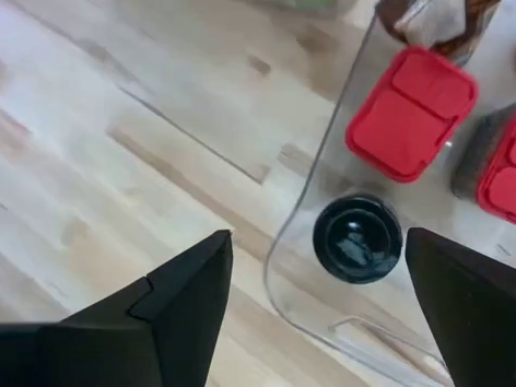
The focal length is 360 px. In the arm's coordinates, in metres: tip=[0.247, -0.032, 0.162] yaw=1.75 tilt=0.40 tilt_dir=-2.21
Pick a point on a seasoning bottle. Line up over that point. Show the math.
Seasoning bottle: at (356, 238)
Where the gripper would land: (353, 219)
Offset right in the picture ~ 0.001 m
Offset up in the picture ~ -0.009 m
Picture right, in the arm's axes = (cos(yaw), sin(yaw)) = (cos(1.75), sin(1.75)) = (-0.178, 0.984)
Picture up, in the arm's axes = (-sin(yaw), cos(yaw)) = (-0.984, -0.178)
Move = offset right * picture right + offset up * picture up = 0.001 * (-0.178, 0.984) + (-0.009) * (-0.984, -0.178) = (0.009, 0.003) m
Goal = tip + move = (0.247, -0.032) + (0.009, 0.003) = (0.256, -0.029) m
Distance to move = sqrt(0.009**2 + 0.003**2) = 0.009 m
Lined up already (within 0.02 m)? 0.009 < 0.02, so yes
